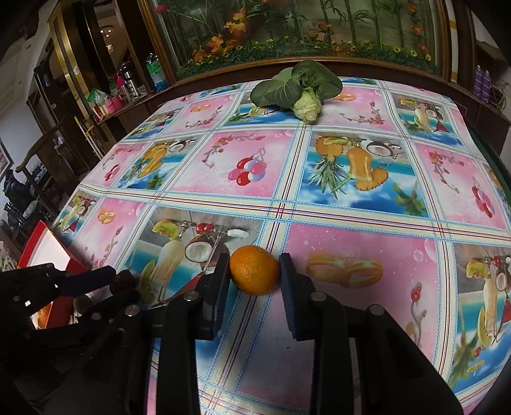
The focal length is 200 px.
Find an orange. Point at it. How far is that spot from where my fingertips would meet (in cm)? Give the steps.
Where the fingertips would meet: at (255, 264), depth: about 12.9 cm
Orange: at (254, 270), depth: about 10.1 cm
Ahead = object depth - fingertip depth = 10.1 - 12.9 = -2.8 cm
Right of the fingertips: about 0.0 cm
Down from the fingertips: about -0.5 cm
Straight-line distance = sqrt(ahead^2 + right^2 + down^2) = sqrt((-2.8)^2 + 0.0^2 + (-0.5)^2) = 2.8 cm
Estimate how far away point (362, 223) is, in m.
0.13
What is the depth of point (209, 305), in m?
0.07
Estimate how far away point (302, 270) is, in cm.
12.3
